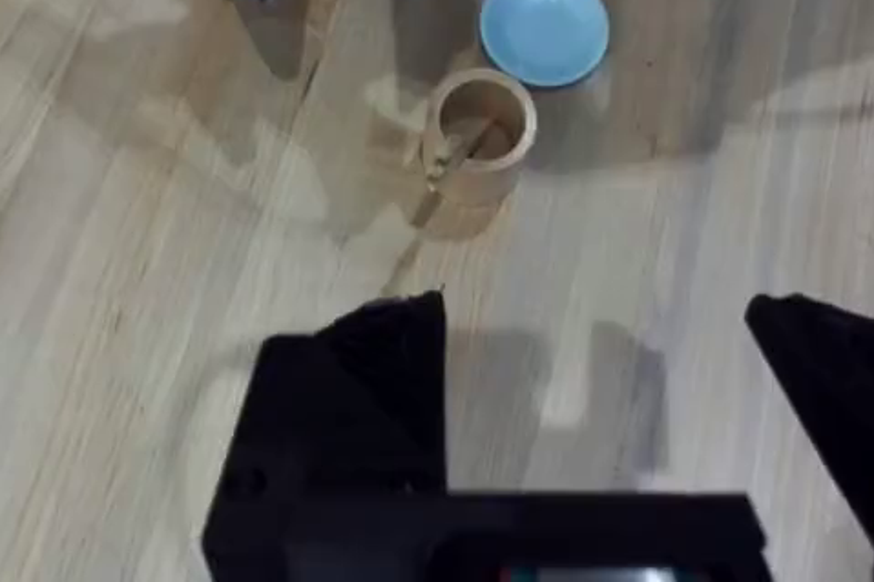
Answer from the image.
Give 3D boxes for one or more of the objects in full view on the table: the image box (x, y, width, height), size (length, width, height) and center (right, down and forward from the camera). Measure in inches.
- wooden cup: [421, 69, 115, 137], [2.4, 2.1, 2.3], [0.8, -3.1, 14.2] in

